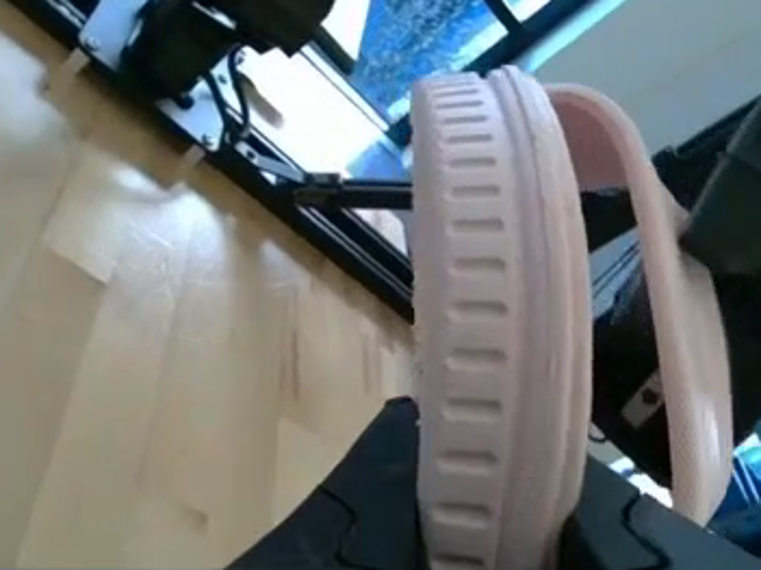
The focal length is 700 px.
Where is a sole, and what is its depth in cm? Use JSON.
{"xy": [504, 313], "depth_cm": 7.2}
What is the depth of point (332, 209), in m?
0.646
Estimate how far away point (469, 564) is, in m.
0.070
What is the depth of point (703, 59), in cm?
292.9
